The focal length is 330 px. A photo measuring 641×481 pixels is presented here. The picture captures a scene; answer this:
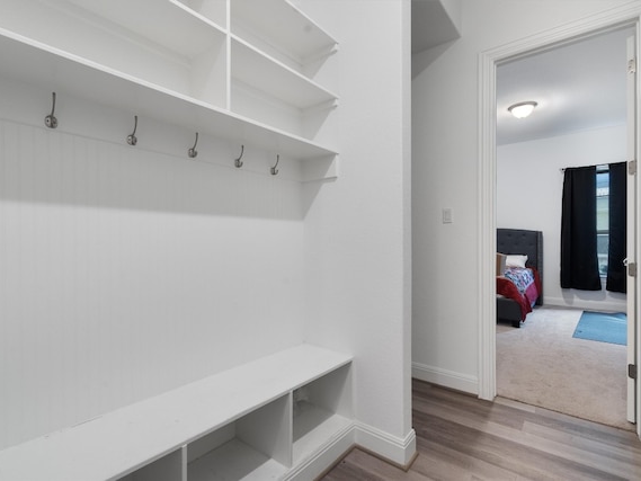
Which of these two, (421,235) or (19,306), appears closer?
(19,306)

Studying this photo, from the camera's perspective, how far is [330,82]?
1764mm

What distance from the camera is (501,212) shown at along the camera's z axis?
5.61 metres

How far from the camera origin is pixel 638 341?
5.68ft

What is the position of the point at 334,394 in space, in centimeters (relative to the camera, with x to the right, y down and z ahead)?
(7, 82, 173)

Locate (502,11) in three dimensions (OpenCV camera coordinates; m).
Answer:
(1.18, -1.48, 2.12)

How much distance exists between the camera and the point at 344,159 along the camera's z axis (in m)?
1.71

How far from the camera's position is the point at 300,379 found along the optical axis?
1.40m

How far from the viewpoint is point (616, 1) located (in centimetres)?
178

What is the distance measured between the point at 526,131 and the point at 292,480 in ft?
17.8

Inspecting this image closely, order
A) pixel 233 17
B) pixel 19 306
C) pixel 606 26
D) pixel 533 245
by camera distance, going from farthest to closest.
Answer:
pixel 533 245, pixel 606 26, pixel 233 17, pixel 19 306

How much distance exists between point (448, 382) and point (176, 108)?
2321mm

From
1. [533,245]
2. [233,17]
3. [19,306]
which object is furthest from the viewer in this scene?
[533,245]

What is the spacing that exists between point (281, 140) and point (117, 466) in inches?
49.9

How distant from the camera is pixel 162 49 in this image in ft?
4.20

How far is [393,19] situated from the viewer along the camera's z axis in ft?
5.06

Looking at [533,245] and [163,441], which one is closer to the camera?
[163,441]

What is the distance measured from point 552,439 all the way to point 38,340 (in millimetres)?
2293

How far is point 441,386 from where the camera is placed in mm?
2319

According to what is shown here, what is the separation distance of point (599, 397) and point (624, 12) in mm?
2273

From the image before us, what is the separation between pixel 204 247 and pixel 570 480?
1.87 m

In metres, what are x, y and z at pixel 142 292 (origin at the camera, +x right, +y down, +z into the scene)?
(-0.66, 0.19, 1.22)
